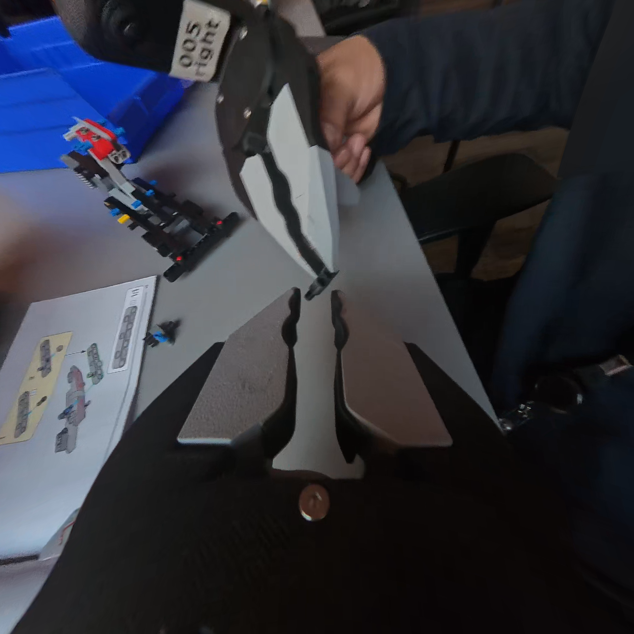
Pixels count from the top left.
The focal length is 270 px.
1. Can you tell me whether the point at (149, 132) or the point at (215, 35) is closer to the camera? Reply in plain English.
The point at (215, 35) is closest.
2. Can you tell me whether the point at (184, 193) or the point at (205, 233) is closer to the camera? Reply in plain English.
The point at (205, 233) is closest.
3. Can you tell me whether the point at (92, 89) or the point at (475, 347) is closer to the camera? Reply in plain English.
The point at (475, 347) is closest.
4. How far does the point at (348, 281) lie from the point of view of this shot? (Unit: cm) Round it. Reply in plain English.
The depth is 21 cm.
